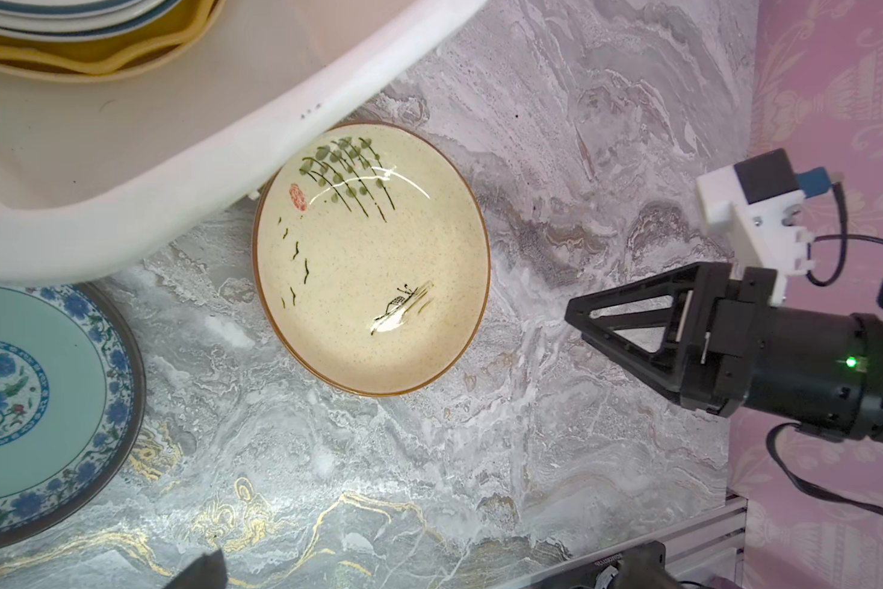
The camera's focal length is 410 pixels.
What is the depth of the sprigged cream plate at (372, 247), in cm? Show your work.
Actual size ~ 17.6 cm
Edges: (277, 333), (469, 189)
Apparent size = sqrt((469 - 277)**2 + (333 - 189)**2) = 240 px
Distance = focal length * actual size / apparent size = 410 * 17.6 / 240 = 30.1 cm
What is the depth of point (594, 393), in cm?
44.3
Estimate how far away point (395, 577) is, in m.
0.340
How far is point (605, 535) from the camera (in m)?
0.465
